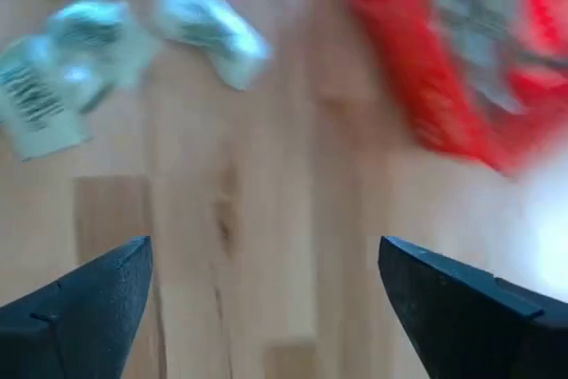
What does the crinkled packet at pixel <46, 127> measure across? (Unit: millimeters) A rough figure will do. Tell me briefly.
Approximately 34 millimetres.
